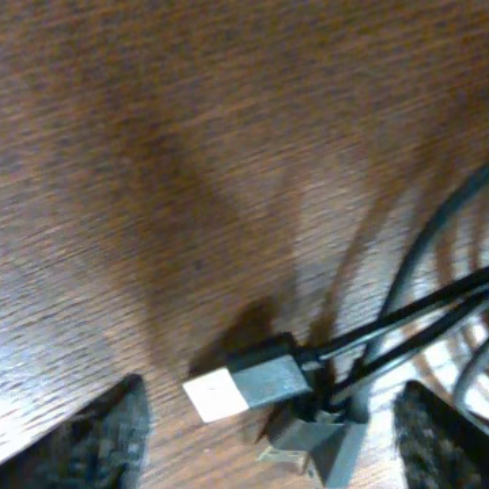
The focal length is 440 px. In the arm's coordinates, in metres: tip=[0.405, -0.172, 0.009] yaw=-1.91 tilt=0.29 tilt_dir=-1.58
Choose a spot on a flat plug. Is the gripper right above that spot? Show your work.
Flat plug: pixel (241, 389)
Where the gripper would land: (269, 378)
Error right in the image: about -0.006 m
Error up in the image: about -0.004 m
Image right, in the arm's axes = (cos(yaw), sin(yaw)) = (cos(-1.91), sin(-1.91)) = (-0.333, -0.943)
Image up, in the arm's axes = (-sin(yaw), cos(yaw)) = (0.943, -0.333)
Move = error right * image right + error up * image up = -0.006 * (-0.333, -0.943) + (-0.004) * (0.943, -0.333) = (-0.002, 0.007) m
Target = tip + move = (0.405, -0.172) + (-0.002, 0.007) = (0.403, -0.165) m
Length of the move = sqrt((-0.002)^2 + 0.007^2) = 0.007 m
Lined up (within 0.02 m)? 0.007 < 0.02, so yes
